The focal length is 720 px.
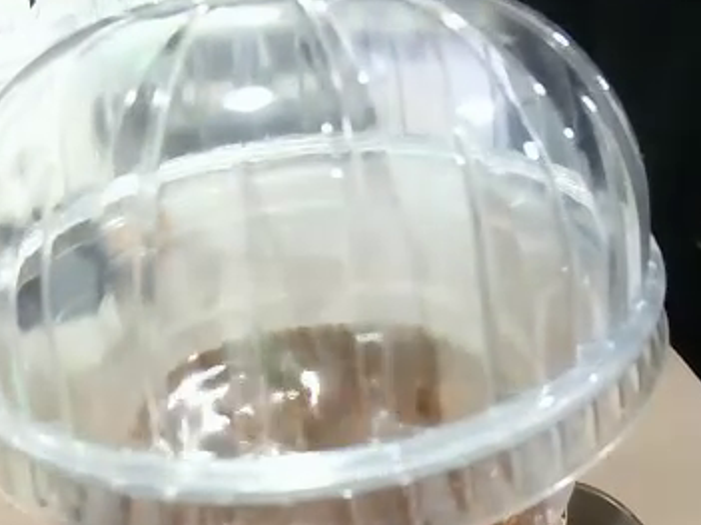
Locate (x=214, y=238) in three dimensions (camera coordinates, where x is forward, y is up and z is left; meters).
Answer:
(0.075, 0.003, 0.014)

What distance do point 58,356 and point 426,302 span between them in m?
0.040

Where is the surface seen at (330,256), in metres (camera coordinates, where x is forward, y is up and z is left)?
(0.075, 0.001, 0.002)

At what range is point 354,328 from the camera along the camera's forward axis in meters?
0.074

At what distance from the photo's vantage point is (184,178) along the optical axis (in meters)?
0.076

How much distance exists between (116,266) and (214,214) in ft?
0.040

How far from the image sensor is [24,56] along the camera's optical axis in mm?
266

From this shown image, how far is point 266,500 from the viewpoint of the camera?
0.213 feet

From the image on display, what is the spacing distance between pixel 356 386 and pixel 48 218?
39 millimetres

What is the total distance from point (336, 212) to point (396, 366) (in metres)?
0.017

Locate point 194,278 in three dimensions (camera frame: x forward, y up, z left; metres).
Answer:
(0.075, -0.002, 0.016)

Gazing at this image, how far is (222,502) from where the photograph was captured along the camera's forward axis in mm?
65

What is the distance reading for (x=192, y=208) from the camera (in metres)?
0.076

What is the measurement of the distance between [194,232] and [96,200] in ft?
0.040

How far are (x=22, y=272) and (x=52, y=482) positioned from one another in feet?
0.078

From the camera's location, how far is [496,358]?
0.074 meters

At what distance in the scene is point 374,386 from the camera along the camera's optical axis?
0.073 meters

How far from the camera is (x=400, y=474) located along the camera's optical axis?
0.065 metres
